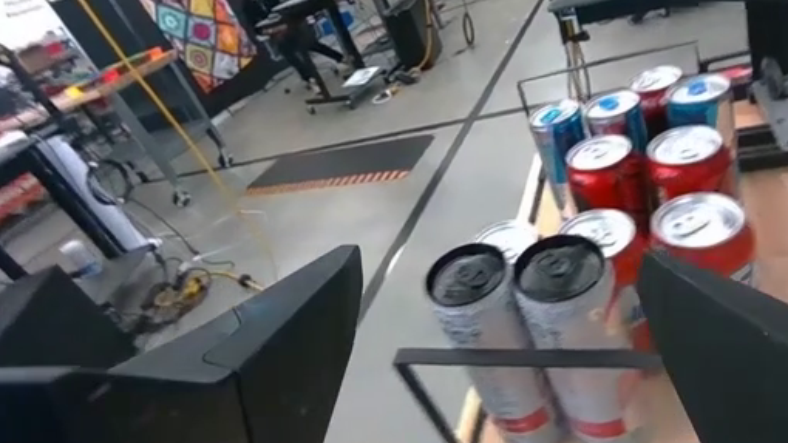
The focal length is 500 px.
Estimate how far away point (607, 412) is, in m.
0.306
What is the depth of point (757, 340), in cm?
7.0
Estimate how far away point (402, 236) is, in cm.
237.8
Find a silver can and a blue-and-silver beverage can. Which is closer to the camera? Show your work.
Silver can: pixel (563, 275), depth: about 28.1 cm
Blue-and-silver beverage can: pixel (614, 111), depth: about 46.2 cm
Compare the depths: 28.1 < 46.2
Closer: silver can
